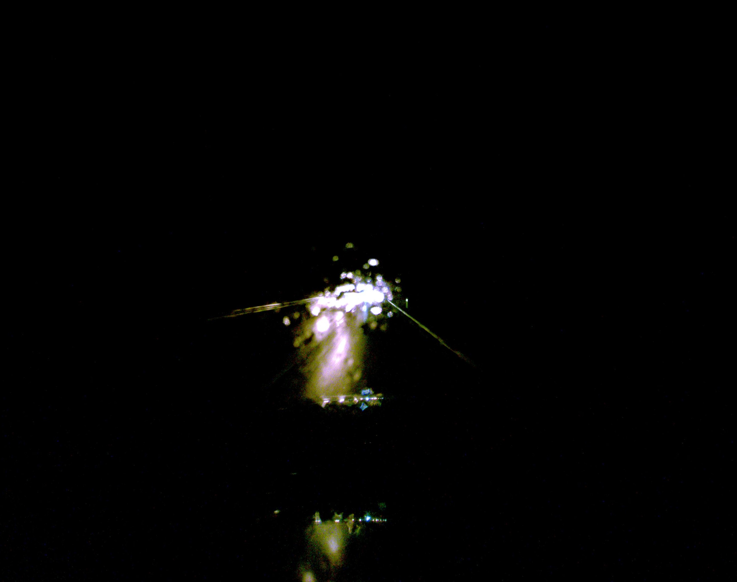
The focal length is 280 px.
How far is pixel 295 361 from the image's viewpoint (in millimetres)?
5926

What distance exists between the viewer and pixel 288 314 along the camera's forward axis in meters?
19.8

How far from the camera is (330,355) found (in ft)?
21.3

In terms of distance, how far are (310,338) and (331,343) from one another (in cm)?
109

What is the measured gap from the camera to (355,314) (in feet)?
55.0

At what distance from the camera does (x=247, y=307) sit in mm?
12946

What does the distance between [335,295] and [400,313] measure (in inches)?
256

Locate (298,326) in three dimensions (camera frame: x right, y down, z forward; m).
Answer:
(-3.07, 1.53, 11.33)

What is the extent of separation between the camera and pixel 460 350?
6.60 meters

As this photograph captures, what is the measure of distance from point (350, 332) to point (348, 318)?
4.85 m

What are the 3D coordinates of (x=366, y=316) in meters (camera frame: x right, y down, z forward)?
(-0.39, 1.54, 15.90)

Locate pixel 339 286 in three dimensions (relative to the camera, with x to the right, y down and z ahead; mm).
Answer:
(-2790, -189, 22281)

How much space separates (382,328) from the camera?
11.1 metres

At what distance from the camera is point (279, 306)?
1751cm

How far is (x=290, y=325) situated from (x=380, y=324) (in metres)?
3.92

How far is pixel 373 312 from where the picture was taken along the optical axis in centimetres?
1890

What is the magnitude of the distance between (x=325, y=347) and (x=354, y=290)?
140 feet
